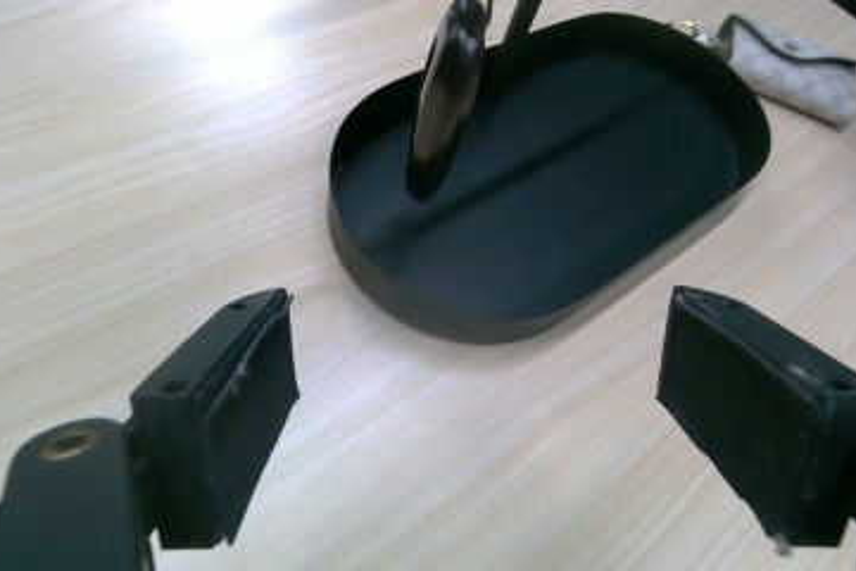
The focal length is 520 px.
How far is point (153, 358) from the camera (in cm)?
21.4
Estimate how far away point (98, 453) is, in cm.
6.1
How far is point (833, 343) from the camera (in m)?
0.286
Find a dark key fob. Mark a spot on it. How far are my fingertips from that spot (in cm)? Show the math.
Where the fingertips would meet: pixel (472, 320), depth: about 11.4 cm
Dark key fob: pixel (443, 101), depth: about 19.4 cm
Ahead = object depth - fingertip depth = 19.4 - 11.4 = 8.0 cm
Right of the fingertips: about -0.4 cm
Down from the fingertips: about -7.7 cm
Straight-line distance = sqrt(ahead^2 + right^2 + down^2) = sqrt(8.0^2 + (-0.4)^2 + (-7.7)^2) = 11.1 cm
